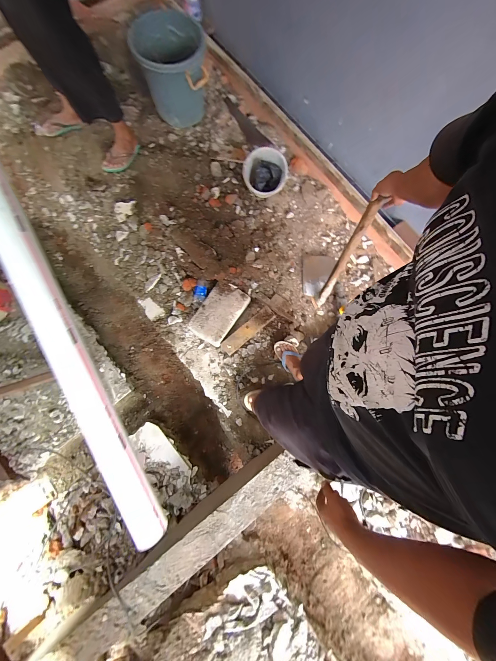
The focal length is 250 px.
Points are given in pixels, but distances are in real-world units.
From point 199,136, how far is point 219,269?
95.8 centimetres

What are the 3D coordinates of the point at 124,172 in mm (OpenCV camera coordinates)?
(-665, -848, 1327)

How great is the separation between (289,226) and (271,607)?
196.2 centimetres

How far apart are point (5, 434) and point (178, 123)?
2323mm

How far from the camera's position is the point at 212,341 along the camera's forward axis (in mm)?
1311

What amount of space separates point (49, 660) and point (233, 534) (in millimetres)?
808

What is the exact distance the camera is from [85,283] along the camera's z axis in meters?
1.612

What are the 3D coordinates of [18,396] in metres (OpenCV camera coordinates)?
(-1.088, 0.315, 1.173)

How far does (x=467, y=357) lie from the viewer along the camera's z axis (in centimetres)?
15.8

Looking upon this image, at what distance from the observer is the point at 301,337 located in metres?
1.371

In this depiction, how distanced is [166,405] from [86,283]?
37.42 inches

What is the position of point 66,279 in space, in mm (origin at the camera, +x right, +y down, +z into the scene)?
(-1170, -331, 1595)

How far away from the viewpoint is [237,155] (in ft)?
5.227

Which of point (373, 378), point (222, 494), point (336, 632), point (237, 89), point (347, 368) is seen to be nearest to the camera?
point (373, 378)

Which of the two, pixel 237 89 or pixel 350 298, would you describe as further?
pixel 237 89

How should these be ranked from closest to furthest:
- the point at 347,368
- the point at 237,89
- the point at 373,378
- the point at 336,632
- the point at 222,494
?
the point at 373,378 < the point at 347,368 < the point at 222,494 < the point at 336,632 < the point at 237,89

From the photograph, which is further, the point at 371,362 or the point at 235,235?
the point at 235,235

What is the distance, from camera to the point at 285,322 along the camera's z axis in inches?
54.83

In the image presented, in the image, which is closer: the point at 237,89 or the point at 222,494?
the point at 222,494

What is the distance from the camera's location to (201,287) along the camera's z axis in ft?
4.440

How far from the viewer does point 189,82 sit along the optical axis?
139.6 centimetres

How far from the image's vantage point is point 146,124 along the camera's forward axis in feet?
4.896

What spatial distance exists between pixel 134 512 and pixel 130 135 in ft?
6.174
